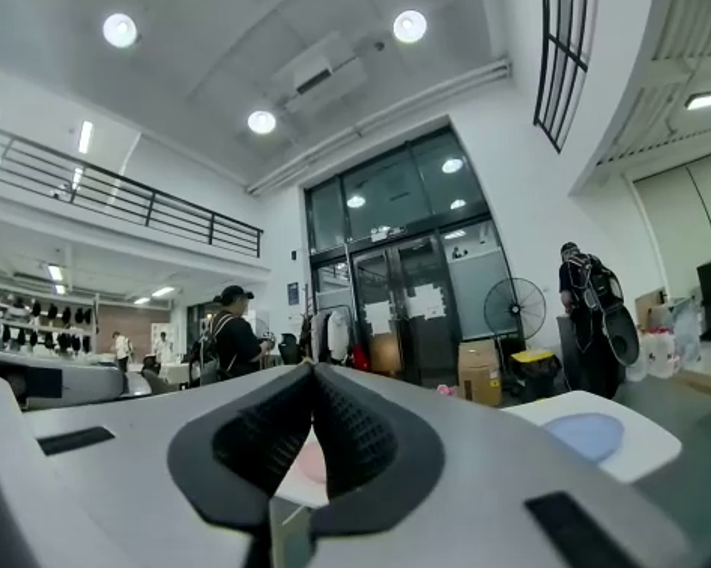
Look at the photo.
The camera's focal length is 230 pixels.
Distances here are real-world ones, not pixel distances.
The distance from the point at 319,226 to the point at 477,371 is 436 cm.
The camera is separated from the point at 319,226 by 537 cm.
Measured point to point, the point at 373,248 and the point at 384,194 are 122 cm apart.
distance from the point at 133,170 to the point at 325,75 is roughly 402 cm
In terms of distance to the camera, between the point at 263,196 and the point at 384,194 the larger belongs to the point at 263,196.
